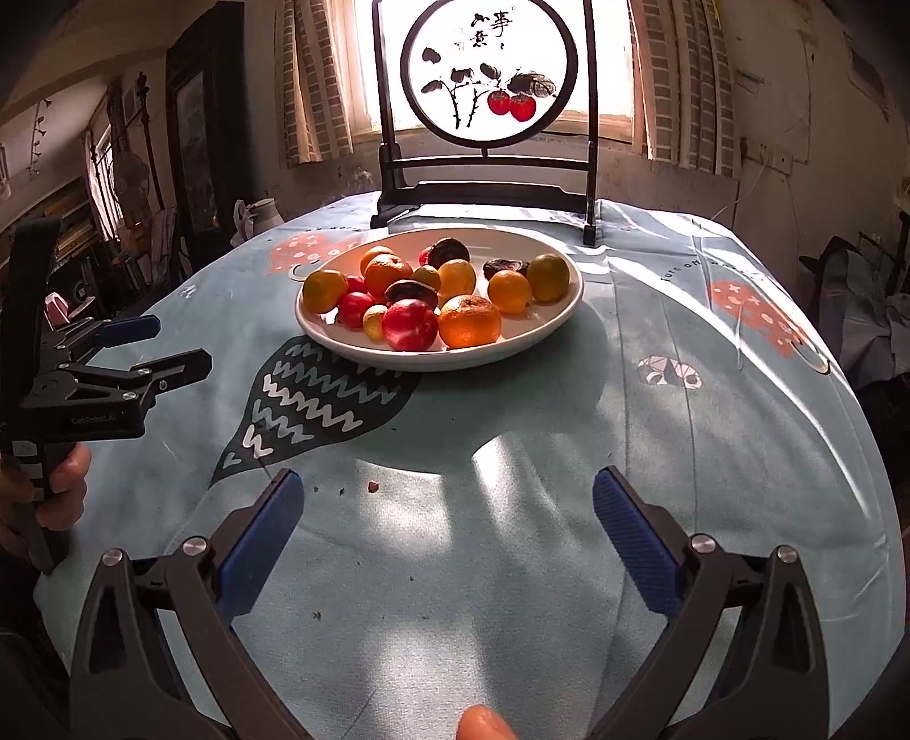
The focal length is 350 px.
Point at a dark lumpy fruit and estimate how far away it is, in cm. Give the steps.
Position in the image: (447, 250)
Endpoints: (428, 256), (466, 247)
Span in pixels = √((466 − 428)² + (256 − 247)²) = 39 px
Real span ≈ 3.7 cm
Distance = focal length × real span / span in pixels = 350 × 3.7 / 39 = 33.2 cm
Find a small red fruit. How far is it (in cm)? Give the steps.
Position in the image: (409, 322)
Endpoints: (381, 325), (437, 325)
Span in pixels = 437 − 381 = 56 px
Real span ≈ 3.9 cm
Distance = focal length × real span / span in pixels = 350 × 3.9 / 56 = 24.4 cm
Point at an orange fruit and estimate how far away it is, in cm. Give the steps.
Position in the image: (469, 319)
Endpoints: (438, 324), (500, 317)
Span in pixels = √((500 − 438)² + (324 − 317)²) = 62 px
Real span ≈ 4.4 cm
Distance = focal length × real span / span in pixels = 350 × 4.4 / 62 = 24.8 cm
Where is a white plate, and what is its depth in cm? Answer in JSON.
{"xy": [488, 242], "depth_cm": 38.6}
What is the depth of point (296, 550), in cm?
14.9
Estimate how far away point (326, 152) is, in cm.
108.0
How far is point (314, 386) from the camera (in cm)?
25.1
